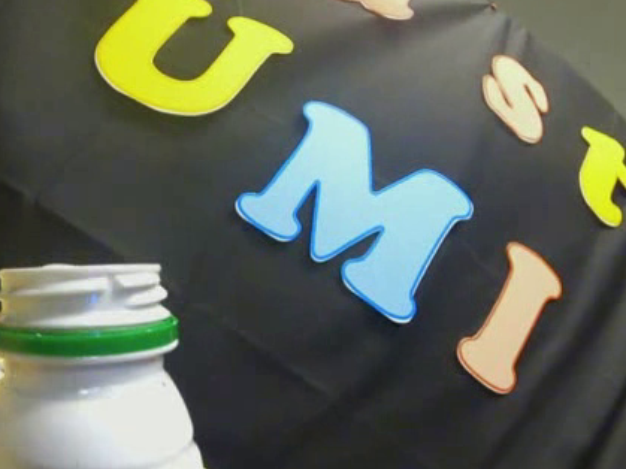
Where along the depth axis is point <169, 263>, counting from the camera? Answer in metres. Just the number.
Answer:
0.797
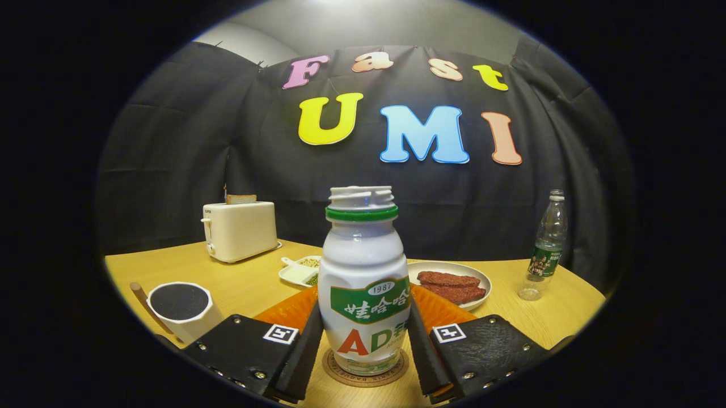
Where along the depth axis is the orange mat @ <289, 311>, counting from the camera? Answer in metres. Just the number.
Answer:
0.090
